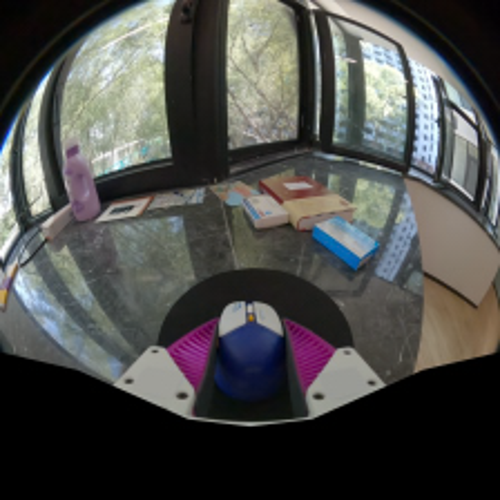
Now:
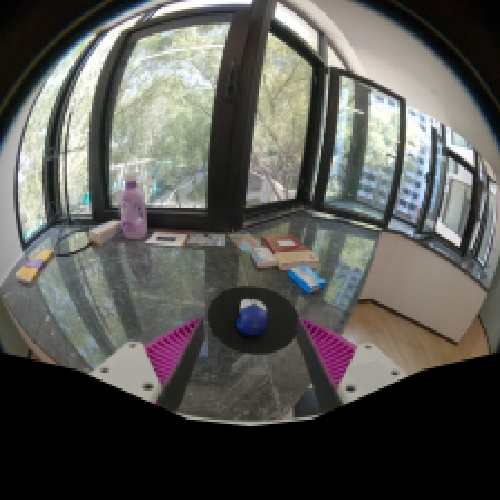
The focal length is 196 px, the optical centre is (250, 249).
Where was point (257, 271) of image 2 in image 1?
[257, 234]
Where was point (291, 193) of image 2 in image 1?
[289, 135]
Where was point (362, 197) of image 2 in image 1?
[376, 136]
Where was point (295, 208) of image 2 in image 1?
[299, 150]
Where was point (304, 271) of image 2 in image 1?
[340, 227]
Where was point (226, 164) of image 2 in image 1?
[190, 88]
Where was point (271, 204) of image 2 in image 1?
[266, 145]
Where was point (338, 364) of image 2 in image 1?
on the gripper
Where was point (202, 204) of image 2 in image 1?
[167, 152]
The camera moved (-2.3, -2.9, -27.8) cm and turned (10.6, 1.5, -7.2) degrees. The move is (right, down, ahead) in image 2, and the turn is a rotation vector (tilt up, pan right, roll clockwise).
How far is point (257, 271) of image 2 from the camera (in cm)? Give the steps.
Match in image 1: (257, 234)
Lens distortion: small
Corrected for the turn = (257, 234) rotated by (-10.6, -1.5, 7.2) degrees = (251, 271)
Parallax in x = 251 − 257 = -6 px, too small to triangulate
Depth ≈ 62.3 cm
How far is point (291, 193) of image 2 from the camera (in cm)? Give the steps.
Match in image 1: (289, 135)
Lens distortion: too large to triangulate
Depth ≈ 124.9 cm
